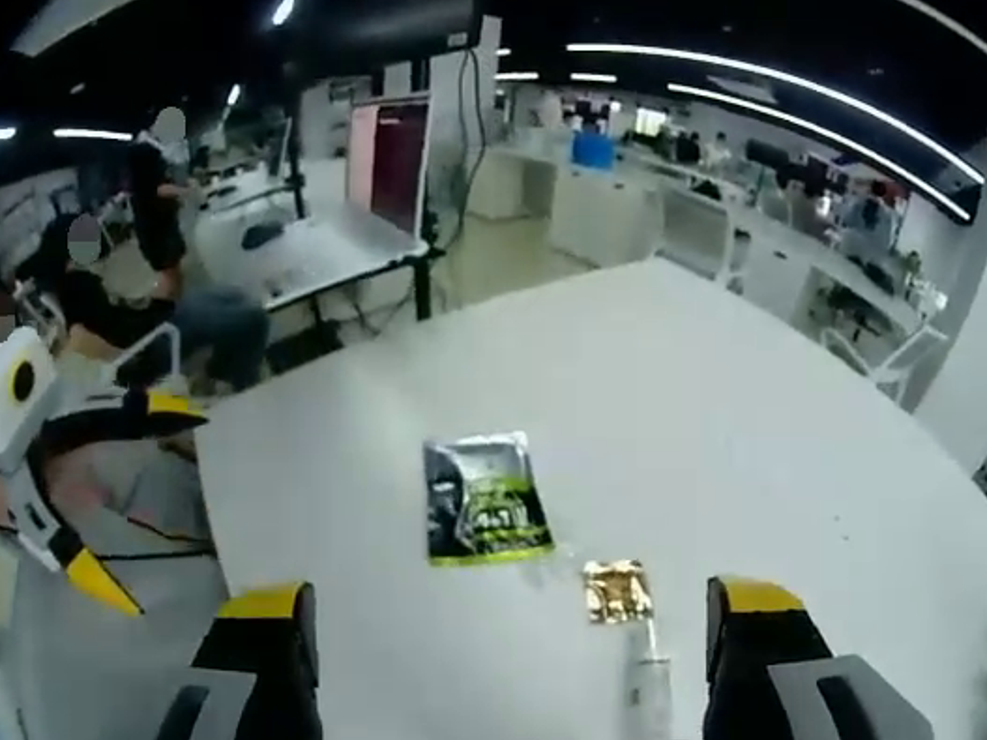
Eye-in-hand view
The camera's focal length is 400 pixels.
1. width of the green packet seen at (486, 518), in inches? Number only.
4.5
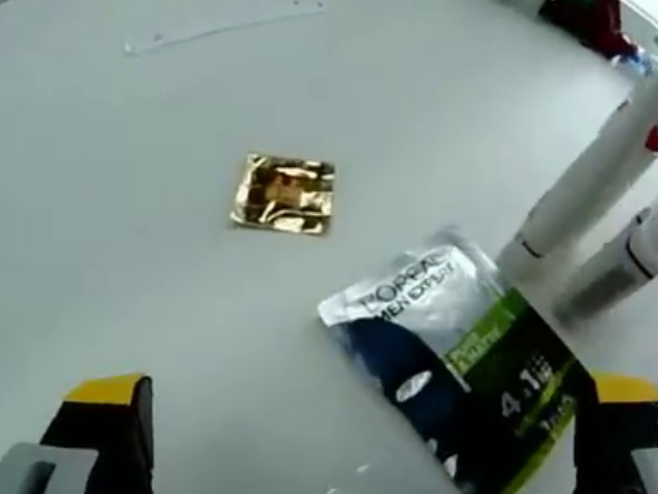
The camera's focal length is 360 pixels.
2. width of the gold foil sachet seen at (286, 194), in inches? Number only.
2.6
